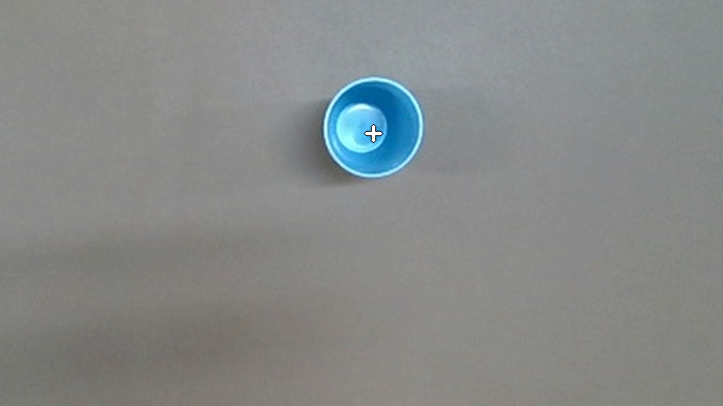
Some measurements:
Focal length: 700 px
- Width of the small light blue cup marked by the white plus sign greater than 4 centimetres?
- yep
